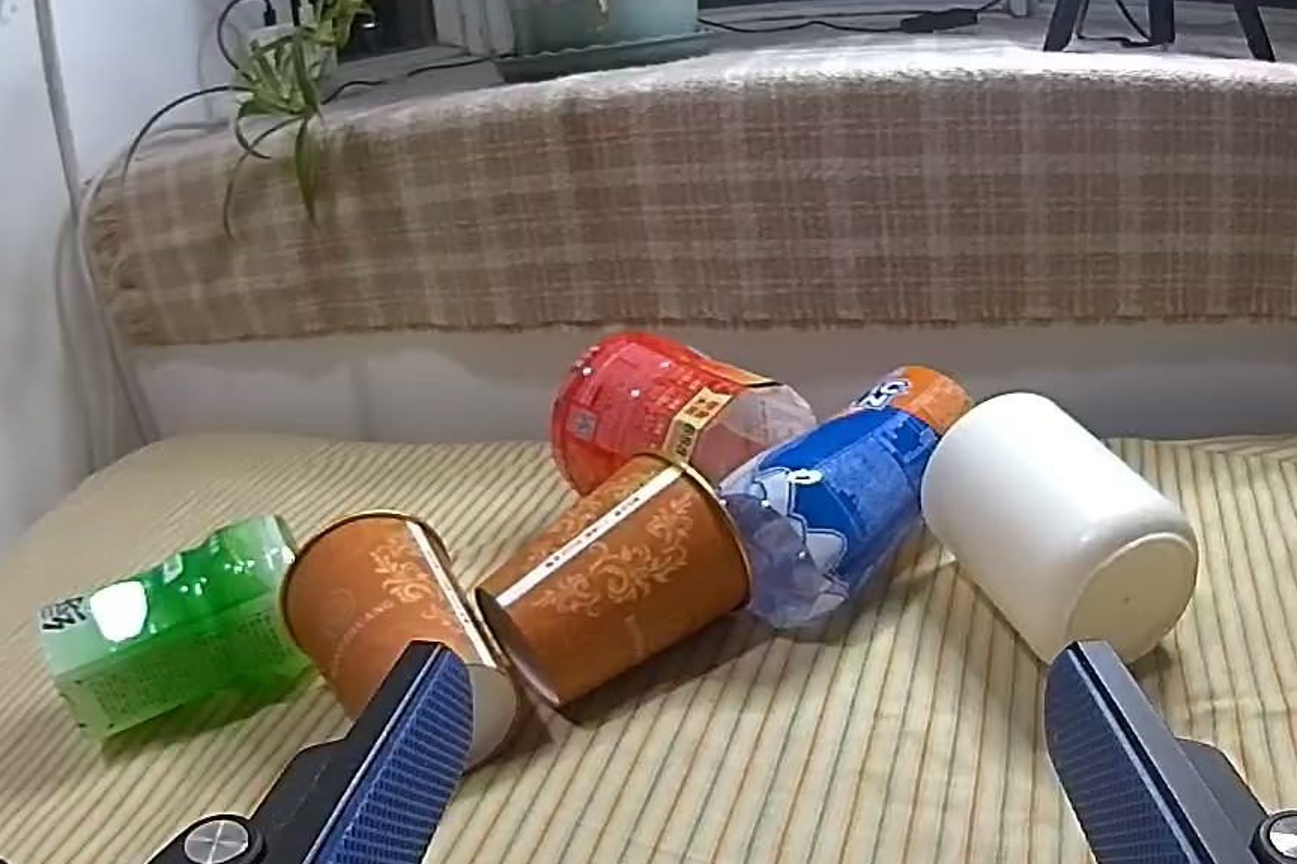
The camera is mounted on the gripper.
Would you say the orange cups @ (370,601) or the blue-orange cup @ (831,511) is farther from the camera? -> The blue-orange cup.
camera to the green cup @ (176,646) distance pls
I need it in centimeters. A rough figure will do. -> 29 centimeters.
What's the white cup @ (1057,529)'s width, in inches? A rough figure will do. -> 3 inches.
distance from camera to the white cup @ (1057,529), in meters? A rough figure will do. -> 0.29 meters.
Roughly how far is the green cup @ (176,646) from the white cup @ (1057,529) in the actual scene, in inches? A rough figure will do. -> 13 inches.
